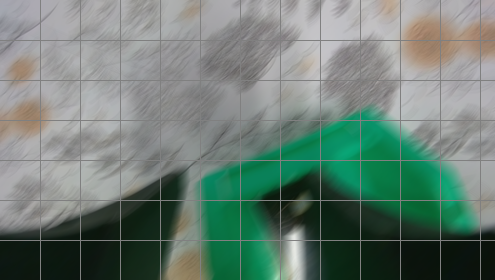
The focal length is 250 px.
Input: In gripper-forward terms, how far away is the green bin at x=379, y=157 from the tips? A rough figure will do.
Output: 10 mm.
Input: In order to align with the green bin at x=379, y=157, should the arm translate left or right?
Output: Right.
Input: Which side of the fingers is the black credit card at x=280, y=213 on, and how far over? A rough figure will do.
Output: 25 mm right.
